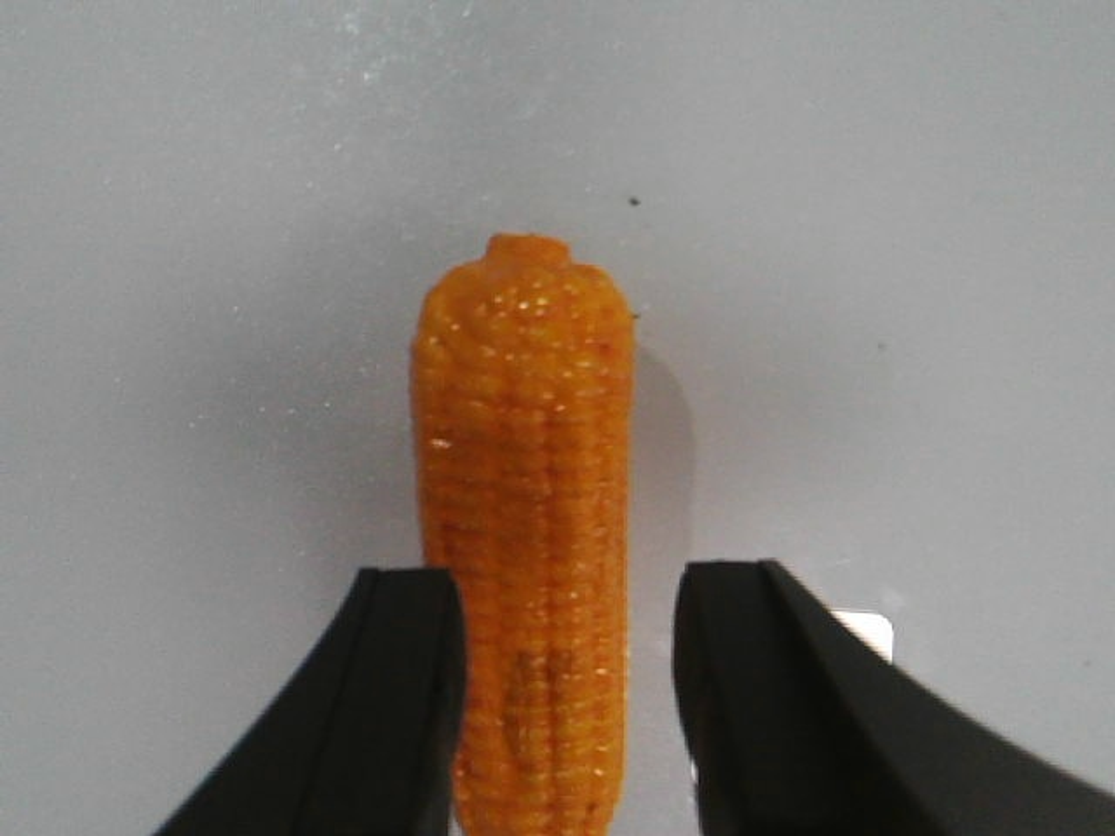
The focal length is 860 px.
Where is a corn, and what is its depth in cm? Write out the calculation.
Pixel: (525, 343)
Endpoints: (424, 535), (626, 535)
Apparent size = 626 - 424 = 202 px
Actual size: about 4.0 cm
Distance = focal length * actual size / apparent size = 860 * 4.0 / 202 = 17.0 cm
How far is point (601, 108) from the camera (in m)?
0.199
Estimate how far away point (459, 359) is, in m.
0.161
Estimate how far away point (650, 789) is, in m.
0.200
